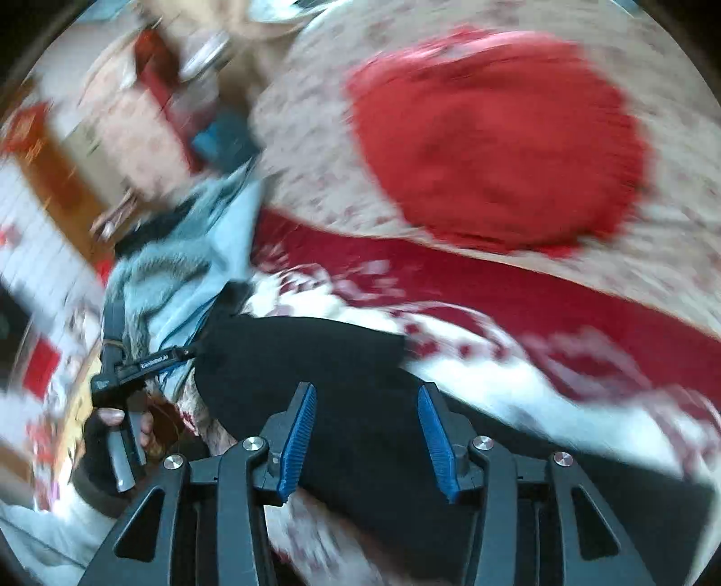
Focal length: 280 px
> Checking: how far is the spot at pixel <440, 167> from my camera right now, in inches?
12.1in
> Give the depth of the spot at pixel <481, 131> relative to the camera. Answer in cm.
24.2cm
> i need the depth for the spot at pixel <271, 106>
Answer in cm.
62.3cm
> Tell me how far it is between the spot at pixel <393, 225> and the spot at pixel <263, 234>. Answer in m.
0.270m
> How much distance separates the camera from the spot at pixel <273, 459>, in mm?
74mm
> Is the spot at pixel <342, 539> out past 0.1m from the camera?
yes
